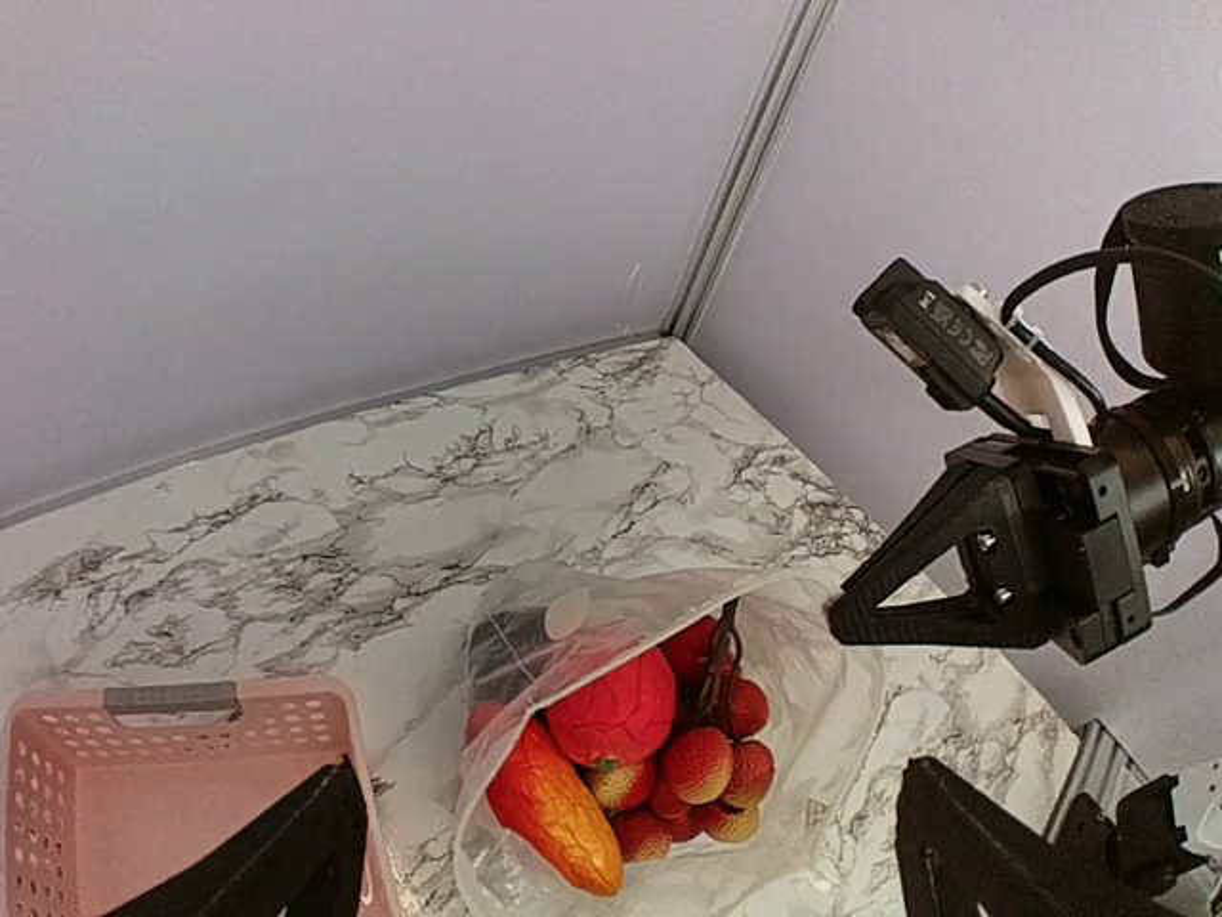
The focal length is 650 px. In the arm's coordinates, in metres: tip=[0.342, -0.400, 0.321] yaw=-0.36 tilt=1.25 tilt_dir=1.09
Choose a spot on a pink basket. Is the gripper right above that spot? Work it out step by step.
Pink basket: pixel (128, 782)
Spot straight below the gripper: below the image
Offset right in the image ≈ -0.217 m
Offset up in the image ≈ 0.041 m
Image right, in the arm's axes = (cos(yaw), sin(yaw)) = (cos(-0.36), sin(-0.36)) = (0.936, -0.352)
Image up, in the arm's axes = (-sin(yaw), cos(yaw)) = (0.352, 0.936)
Move = offset right * image right + offset up * image up = -0.217 * (0.936, -0.352) + 0.041 * (0.352, 0.936) = (-0.189, 0.115) m
Goal = tip + move = (0.342, -0.400) + (-0.189, 0.115) = (0.153, -0.285) m
Distance to move = sqrt((-0.189)^2 + 0.115^2) = 0.221 m
Lined up (within 0.02 m)? 0.221 >= 0.02, so no
